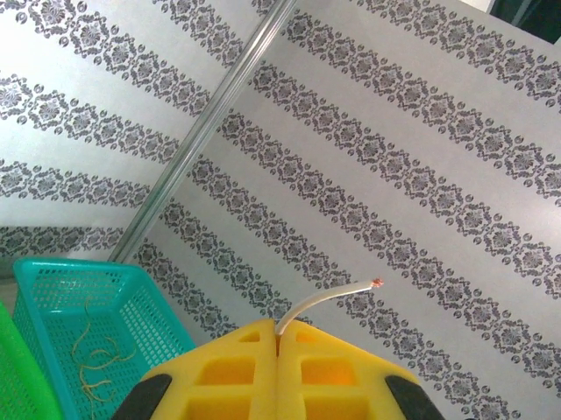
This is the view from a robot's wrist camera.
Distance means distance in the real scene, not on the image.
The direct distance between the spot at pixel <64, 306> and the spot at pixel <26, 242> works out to 147 mm.
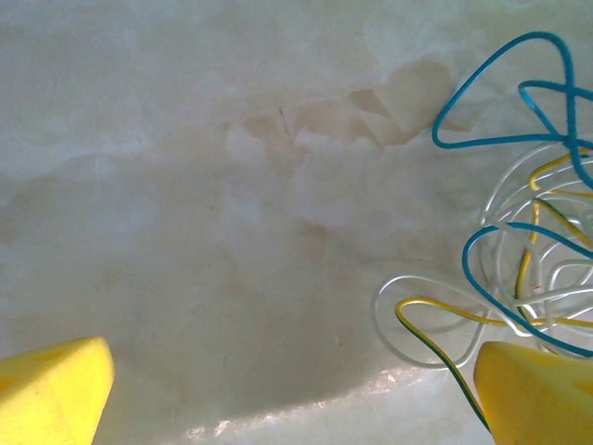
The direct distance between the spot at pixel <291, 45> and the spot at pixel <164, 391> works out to 113 mm.
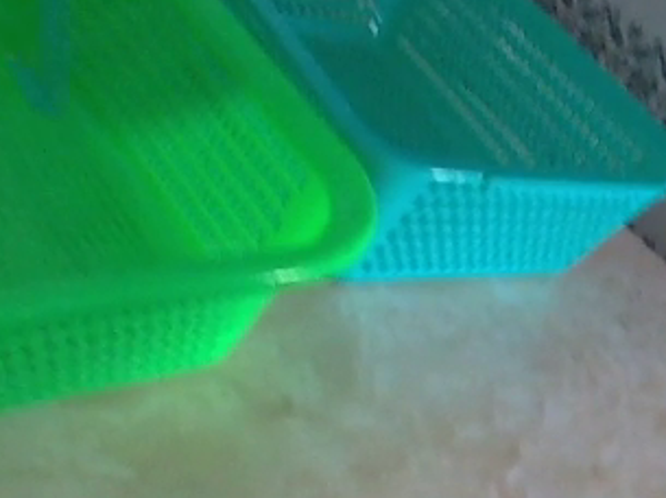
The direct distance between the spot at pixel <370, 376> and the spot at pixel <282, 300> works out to 61 mm.
